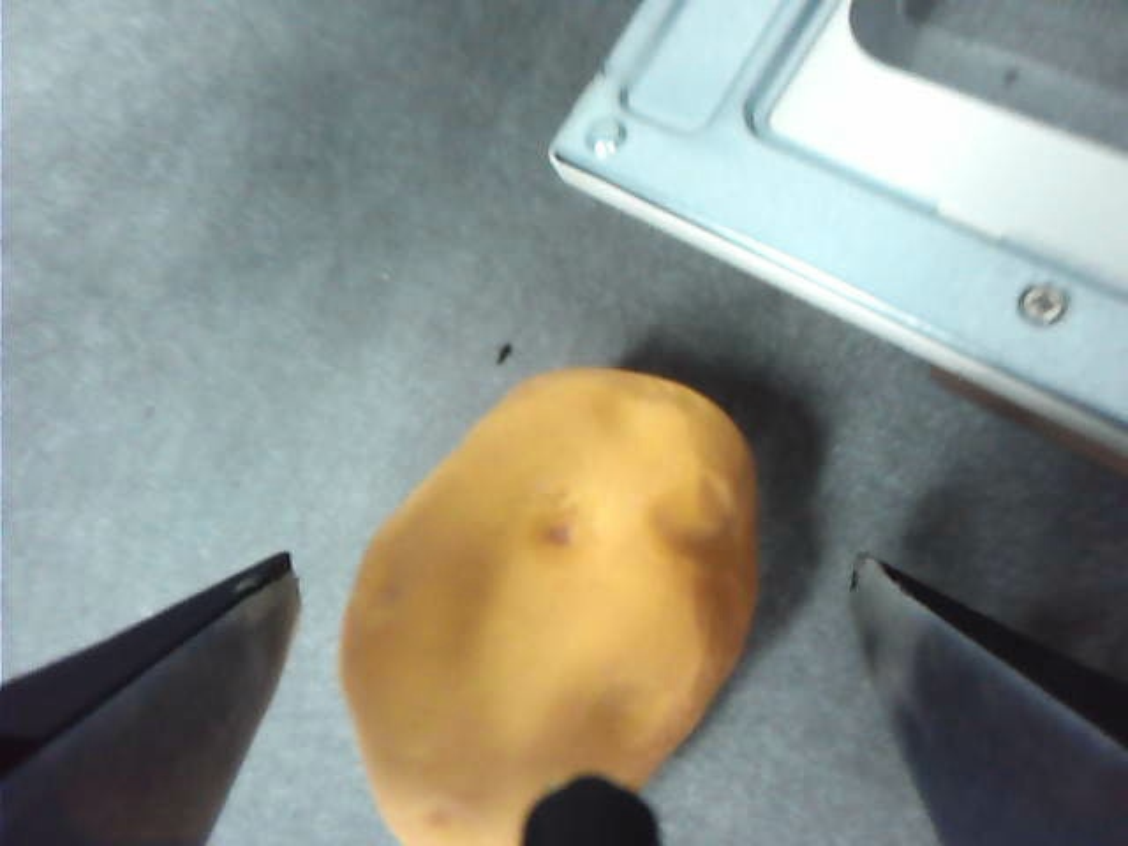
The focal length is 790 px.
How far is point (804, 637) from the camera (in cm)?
15.3
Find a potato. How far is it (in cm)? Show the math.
Location: (550, 612)
Edges: (377, 798), (730, 421)
Span in the image = sqrt((730 - 377)^2 + (798 - 421)^2) = 516 px
True span: about 7.8 cm
Depth = focal length * true span / span in the image = 790 * 7.8 / 516 = 11.9 cm
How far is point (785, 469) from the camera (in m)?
0.159
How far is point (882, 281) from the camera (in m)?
0.120
